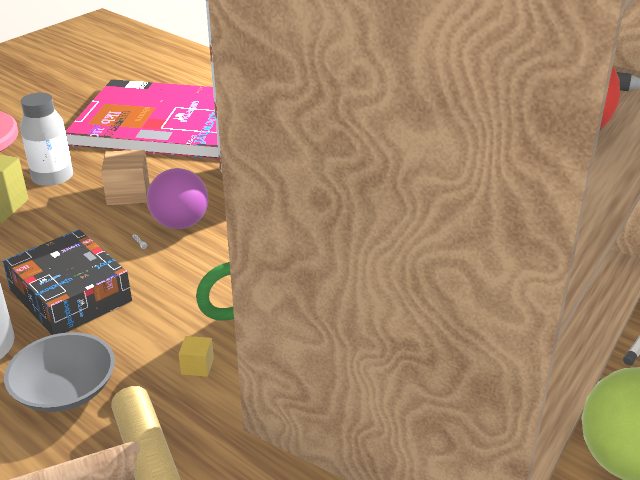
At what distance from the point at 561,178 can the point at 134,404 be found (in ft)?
1.148

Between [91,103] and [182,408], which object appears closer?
[182,408]

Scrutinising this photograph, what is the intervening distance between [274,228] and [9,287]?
0.350m

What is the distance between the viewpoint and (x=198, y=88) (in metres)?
1.039

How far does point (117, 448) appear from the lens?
0.571 metres

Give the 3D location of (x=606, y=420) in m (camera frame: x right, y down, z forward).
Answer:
(0.181, 0.114, 0.551)

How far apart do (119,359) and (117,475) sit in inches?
5.16

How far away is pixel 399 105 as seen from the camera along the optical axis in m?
0.408

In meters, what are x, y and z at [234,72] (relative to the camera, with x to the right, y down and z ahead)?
(-0.044, -0.087, 0.452)

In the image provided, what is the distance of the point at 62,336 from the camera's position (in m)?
0.668

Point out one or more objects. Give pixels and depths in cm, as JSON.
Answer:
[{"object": "bottle", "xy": [45, 140], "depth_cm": 86.0}, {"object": "ball", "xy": [177, 198], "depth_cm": 78.6}]

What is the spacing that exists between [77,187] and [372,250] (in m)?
0.507

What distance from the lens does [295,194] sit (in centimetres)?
47.3

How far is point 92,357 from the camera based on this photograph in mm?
665

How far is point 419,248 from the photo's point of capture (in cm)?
44.5

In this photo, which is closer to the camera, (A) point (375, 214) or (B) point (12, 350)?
(A) point (375, 214)

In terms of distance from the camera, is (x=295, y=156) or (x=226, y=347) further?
(x=226, y=347)

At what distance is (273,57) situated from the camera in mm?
433
